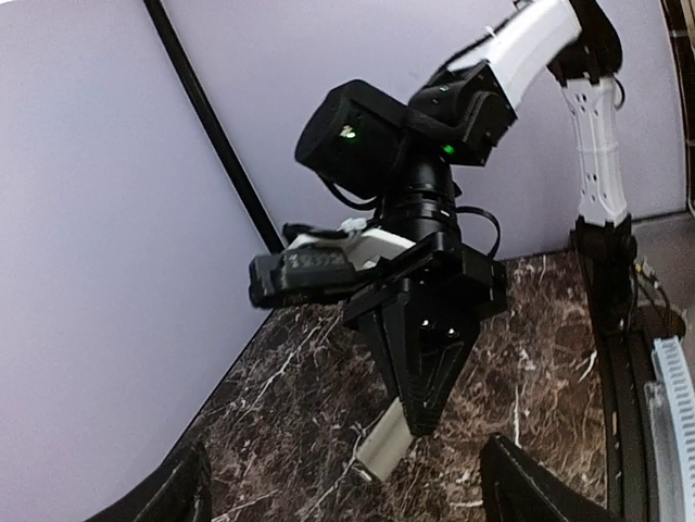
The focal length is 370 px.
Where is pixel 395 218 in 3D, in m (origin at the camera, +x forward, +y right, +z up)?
(0.248, 0.039, 0.030)

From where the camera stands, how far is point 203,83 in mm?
815

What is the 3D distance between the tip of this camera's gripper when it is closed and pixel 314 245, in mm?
119

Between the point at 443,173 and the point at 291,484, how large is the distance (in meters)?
0.45

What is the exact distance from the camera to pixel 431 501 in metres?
0.36

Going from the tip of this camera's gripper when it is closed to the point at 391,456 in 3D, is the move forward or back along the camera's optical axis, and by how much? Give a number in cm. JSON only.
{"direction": "forward", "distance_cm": 8.8}

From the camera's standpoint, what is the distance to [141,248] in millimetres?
679

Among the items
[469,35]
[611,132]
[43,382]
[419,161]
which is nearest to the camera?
[419,161]

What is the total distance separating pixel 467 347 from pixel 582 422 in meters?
0.29

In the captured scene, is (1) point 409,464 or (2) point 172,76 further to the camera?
(2) point 172,76

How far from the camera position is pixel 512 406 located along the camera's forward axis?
42.8 centimetres

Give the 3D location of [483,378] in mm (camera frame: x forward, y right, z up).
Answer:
(489, 208, -166)

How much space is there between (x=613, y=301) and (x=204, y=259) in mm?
811

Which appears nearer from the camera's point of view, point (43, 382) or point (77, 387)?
point (43, 382)

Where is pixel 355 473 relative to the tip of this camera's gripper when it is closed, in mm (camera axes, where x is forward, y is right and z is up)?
(349, 20, -226)

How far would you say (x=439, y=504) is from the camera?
35.8 cm

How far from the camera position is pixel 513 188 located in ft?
2.27

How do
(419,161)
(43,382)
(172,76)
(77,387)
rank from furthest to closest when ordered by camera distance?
(172,76), (77,387), (43,382), (419,161)

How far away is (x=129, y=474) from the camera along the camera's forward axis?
54.7 centimetres

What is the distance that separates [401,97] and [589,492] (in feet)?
2.31

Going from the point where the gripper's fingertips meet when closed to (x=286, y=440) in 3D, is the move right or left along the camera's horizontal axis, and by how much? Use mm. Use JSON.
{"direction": "left", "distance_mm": 85}

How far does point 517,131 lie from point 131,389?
879 millimetres

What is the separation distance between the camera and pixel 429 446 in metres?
0.43

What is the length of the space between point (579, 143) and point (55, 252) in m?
0.83

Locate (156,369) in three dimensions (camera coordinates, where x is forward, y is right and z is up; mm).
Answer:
(660, -361, -212)

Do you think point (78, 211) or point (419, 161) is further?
point (78, 211)

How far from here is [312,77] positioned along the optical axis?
716 mm
